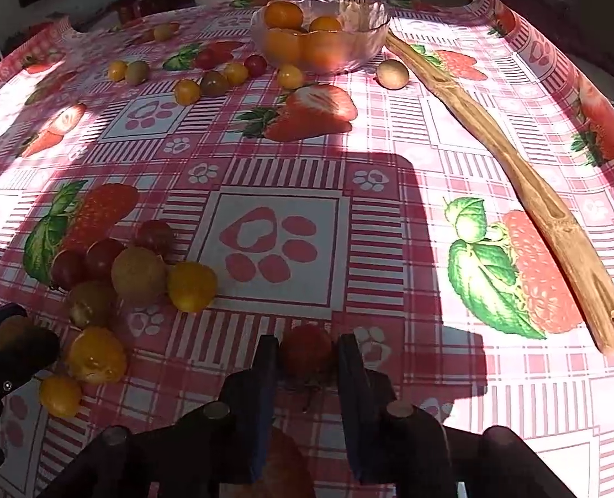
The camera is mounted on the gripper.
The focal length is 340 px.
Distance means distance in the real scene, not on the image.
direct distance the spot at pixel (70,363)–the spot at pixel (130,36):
0.525 meters
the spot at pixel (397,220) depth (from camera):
0.164 meters
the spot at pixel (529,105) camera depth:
0.232 meters
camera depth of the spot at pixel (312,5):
0.273 meters
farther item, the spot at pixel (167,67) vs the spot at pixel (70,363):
the spot at pixel (167,67)
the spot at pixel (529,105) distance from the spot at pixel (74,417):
0.379 meters
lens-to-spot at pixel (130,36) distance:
0.409 meters
